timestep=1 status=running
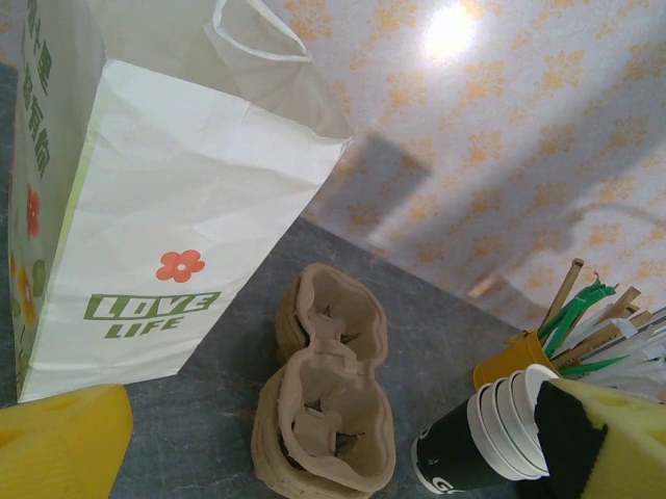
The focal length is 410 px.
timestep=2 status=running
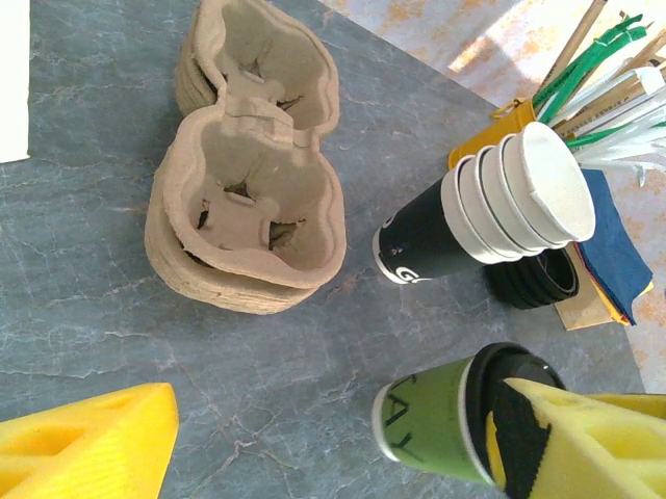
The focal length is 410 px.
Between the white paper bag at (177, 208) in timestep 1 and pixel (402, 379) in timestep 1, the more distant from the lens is pixel (402, 379) in timestep 1.
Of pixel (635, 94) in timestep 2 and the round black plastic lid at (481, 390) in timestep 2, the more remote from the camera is pixel (635, 94) in timestep 2.
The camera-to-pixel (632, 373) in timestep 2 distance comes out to 61 centimeters.
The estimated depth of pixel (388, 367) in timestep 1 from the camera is 51 centimeters.
